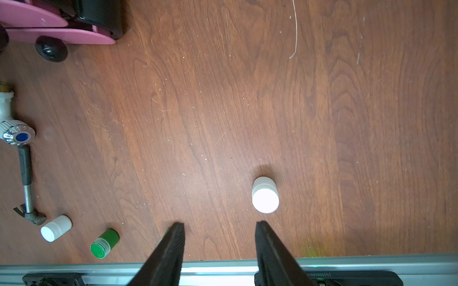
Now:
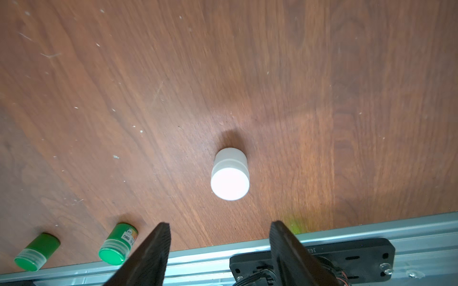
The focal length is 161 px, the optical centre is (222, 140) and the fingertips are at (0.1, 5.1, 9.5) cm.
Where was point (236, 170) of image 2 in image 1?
[271, 191]
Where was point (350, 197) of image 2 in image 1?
[357, 227]
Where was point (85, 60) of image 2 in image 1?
[183, 114]
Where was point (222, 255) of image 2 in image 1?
[248, 271]
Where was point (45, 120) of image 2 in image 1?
[146, 146]
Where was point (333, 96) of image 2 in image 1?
[336, 149]
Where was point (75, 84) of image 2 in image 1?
[173, 126]
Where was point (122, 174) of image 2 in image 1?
[184, 188]
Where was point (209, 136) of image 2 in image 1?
[250, 167]
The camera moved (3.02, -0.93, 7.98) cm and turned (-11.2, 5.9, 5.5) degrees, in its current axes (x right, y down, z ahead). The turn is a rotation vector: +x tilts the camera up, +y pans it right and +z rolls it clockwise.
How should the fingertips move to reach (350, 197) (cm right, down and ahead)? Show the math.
Match in image 1: (357, 227)
Lens distortion: small
Corrected for the turn = (357, 227) rotated by (11.2, -5.9, -5.5) degrees = (328, 175)
Parallax in x = 328 - 350 = -22 px
Pixels from centre = 328 - 222 = 106 px
Depth = (focal length * move right - pixels from centre * move ahead) / parallax = (161 * 3.02 - 106 * 7.98) / (-22) = (486.22 - 845.88) / (-22) = -359.66 / (-22) = 16.3 cm
Right of the camera ≈ 13.0 cm
Down from the camera ≈ 5.4 cm
From the fingertips = (right, down, depth) - fingertips = (13.0, 5.4, 16.3) - (0.1, 5.1, 9.5) = (12.9, 0.3, 6.8) cm
Would the fingertips close on that exact spot? no
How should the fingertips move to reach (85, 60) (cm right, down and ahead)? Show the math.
Match in image 1: (183, 114)
Lens distortion: small
Corrected for the turn = (183, 114) rotated by (11.2, -5.9, -5.5) degrees = (158, 84)
Parallax in x = 158 - 85 = 73 px
Pixels from centre = 158 - 222 = -64 px
Depth = (focal length * move right - pixels from centre * move ahead) / parallax = (161 * 3.02 - (-64) * 7.98) / 73 = (486.22 - (-510.72)) / 73 = 996.94 / 73 = 13.7 cm
Right of the camera ≈ -11.7 cm
Down from the camera ≈ -6.4 cm
From the fingertips = (right, down, depth) - fingertips = (-11.7, -6.4, 13.7) - (0.1, 5.1, 9.5) = (-11.8, -11.5, 4.2) cm
Would the fingertips close on that exact spot? no
